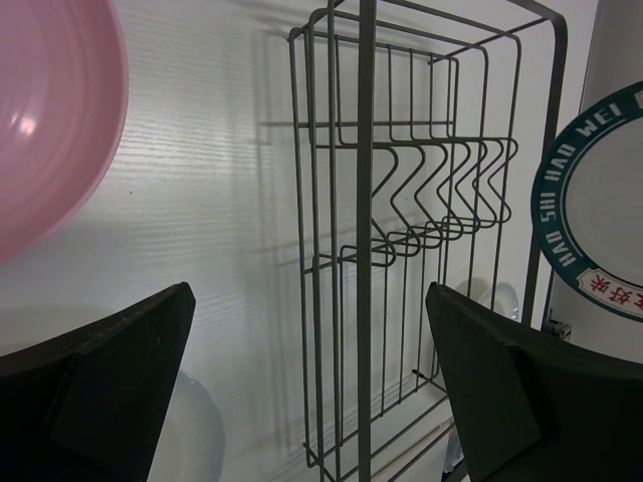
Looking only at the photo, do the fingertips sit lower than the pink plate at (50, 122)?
yes
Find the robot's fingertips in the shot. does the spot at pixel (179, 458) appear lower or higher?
lower
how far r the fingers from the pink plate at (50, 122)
roughly 16.0 cm
